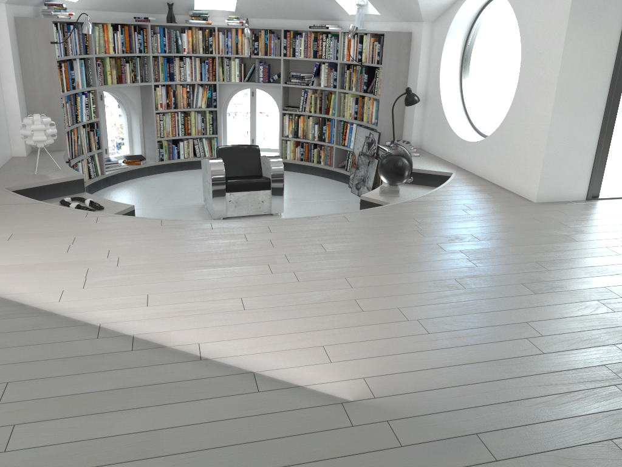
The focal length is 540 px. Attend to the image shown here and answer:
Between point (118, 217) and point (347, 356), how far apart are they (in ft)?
7.51

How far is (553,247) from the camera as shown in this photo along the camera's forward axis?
3.66 meters

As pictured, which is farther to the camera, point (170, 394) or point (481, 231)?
point (481, 231)

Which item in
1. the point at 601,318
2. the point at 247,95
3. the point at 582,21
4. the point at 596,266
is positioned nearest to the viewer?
the point at 601,318

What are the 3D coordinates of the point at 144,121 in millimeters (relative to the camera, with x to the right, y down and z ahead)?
(-2373, -1370, 7690)

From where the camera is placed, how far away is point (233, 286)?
294 cm

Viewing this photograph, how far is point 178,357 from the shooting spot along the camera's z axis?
230cm

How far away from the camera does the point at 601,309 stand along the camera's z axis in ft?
9.33

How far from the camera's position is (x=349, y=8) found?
7.22 meters

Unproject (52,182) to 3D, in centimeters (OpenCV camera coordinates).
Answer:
(-231, -31, 481)

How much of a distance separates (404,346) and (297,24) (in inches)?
251

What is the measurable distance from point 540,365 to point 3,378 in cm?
222

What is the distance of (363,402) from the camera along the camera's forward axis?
206 centimetres

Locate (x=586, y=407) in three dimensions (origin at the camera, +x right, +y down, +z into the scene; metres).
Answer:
(1.06, 0.73, 2.08)

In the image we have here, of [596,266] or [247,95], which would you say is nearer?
[596,266]

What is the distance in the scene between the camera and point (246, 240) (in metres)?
3.59

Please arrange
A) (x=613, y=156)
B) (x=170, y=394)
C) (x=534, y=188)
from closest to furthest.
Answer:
1. (x=170, y=394)
2. (x=534, y=188)
3. (x=613, y=156)

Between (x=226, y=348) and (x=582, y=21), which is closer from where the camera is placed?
(x=226, y=348)

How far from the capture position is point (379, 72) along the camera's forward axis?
667 centimetres

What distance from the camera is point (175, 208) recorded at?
6334mm

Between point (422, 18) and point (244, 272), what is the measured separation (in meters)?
4.26

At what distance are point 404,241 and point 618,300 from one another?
51.4 inches

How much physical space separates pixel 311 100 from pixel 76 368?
6.06 meters
